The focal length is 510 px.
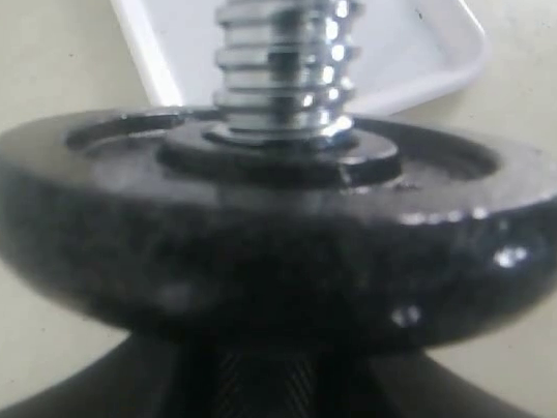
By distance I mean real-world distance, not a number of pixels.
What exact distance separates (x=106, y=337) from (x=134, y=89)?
0.498ft

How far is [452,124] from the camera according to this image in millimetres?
309

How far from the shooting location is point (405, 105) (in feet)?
1.027

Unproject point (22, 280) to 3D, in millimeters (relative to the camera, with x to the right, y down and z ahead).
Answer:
(-134, 38, 268)

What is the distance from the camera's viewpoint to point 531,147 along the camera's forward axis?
0.299 metres

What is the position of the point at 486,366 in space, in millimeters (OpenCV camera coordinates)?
(101, 76, 256)

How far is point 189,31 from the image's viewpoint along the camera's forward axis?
33.1cm

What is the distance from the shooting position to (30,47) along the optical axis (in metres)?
0.329

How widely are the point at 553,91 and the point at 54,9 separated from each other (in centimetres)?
32.9

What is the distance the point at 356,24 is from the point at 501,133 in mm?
116

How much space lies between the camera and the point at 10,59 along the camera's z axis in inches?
12.79

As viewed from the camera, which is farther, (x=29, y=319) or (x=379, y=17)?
(x=379, y=17)

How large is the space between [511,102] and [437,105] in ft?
0.148

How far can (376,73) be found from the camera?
32.0 centimetres

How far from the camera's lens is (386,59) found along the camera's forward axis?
32.4cm

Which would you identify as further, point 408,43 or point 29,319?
point 408,43

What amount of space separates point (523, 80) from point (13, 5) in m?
0.339

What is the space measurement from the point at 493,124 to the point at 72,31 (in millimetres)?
275

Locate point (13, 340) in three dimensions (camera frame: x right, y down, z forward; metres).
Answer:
(-0.132, 0.066, 0.257)

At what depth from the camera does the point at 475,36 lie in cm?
33.3

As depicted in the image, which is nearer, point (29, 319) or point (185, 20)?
point (29, 319)
